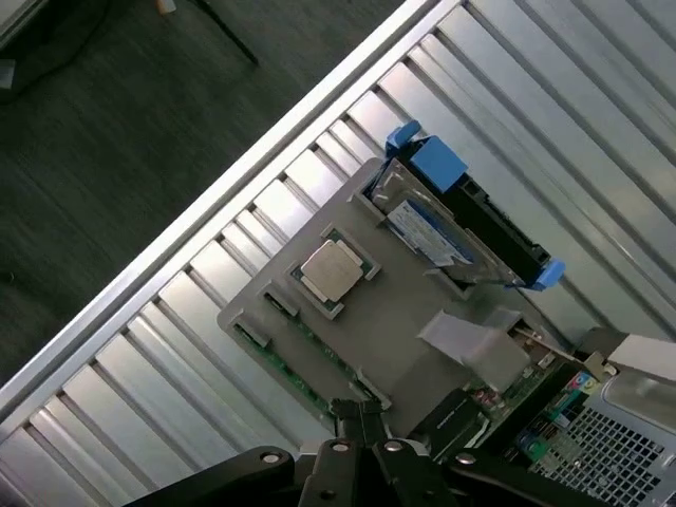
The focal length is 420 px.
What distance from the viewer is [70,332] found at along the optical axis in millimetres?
370

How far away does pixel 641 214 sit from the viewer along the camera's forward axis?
0.391 metres

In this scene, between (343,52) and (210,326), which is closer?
(210,326)

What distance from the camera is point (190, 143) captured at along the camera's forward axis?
1.220 m

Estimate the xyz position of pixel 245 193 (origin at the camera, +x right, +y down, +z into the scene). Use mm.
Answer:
(-84, -59, 380)

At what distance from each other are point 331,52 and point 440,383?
115.6 cm

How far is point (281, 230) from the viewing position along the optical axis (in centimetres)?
38.0

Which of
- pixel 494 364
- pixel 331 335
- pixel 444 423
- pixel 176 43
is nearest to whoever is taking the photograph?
pixel 494 364

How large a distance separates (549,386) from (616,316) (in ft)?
0.311

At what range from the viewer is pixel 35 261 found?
3.889 feet

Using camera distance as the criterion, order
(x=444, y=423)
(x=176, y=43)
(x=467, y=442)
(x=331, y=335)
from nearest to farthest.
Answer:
(x=467, y=442), (x=444, y=423), (x=331, y=335), (x=176, y=43)

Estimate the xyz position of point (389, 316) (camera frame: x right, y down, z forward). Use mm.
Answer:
(46, 51, 370)

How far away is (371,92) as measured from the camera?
38.7 cm

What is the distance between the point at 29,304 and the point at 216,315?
44.02 inches

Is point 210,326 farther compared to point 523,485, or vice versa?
point 210,326

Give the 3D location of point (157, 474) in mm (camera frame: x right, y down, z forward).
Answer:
(-160, 194, 369)

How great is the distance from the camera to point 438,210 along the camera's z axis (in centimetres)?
23.5

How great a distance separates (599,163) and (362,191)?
23.7 centimetres

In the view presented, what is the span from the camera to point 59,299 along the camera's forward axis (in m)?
1.179

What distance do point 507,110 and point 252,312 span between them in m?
0.301

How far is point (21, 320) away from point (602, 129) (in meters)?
1.427

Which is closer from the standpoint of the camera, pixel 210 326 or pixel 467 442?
pixel 467 442

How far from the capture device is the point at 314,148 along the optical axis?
39.0 centimetres
